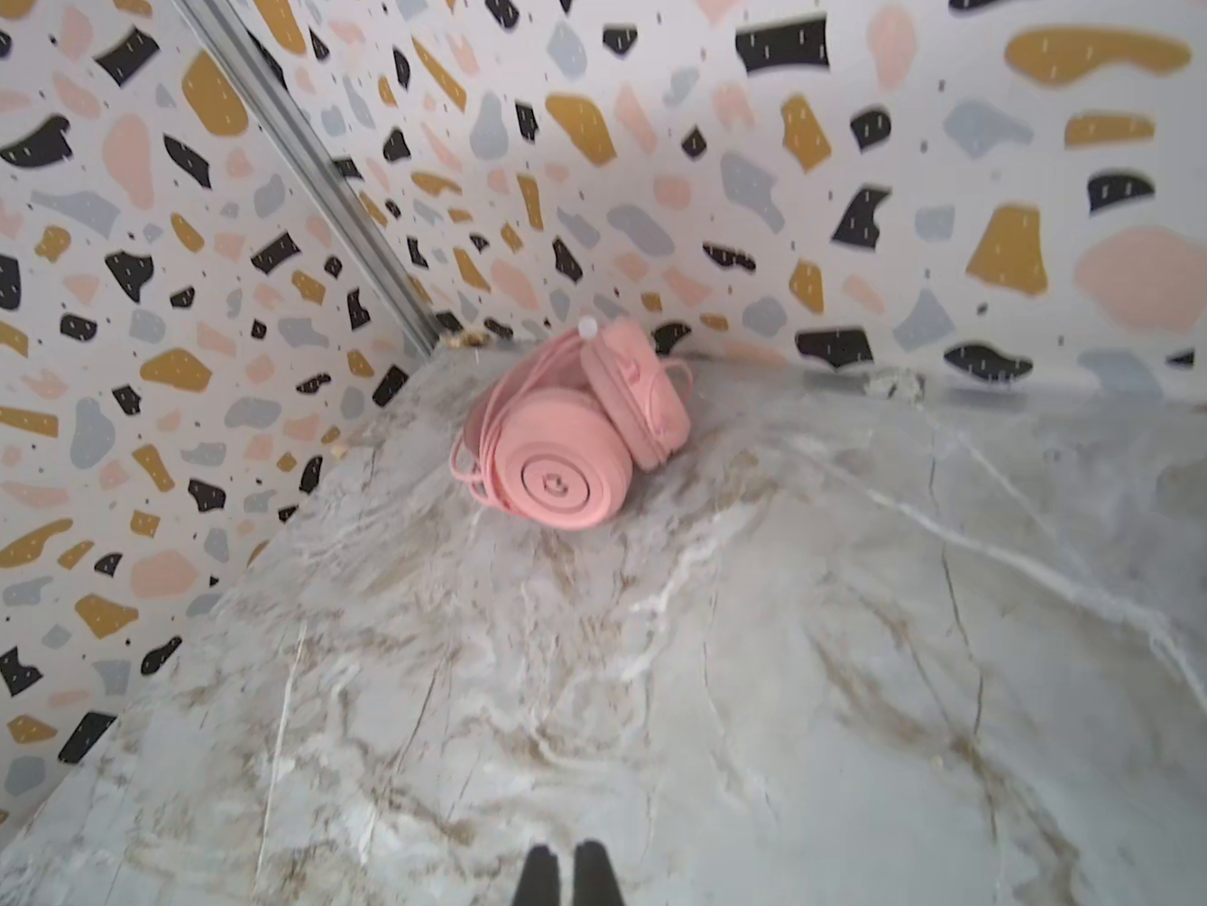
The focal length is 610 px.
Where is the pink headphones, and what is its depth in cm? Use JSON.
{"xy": [583, 415], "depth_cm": 40.3}
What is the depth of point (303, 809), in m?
0.430
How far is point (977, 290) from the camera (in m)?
0.371
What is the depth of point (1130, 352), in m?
0.344
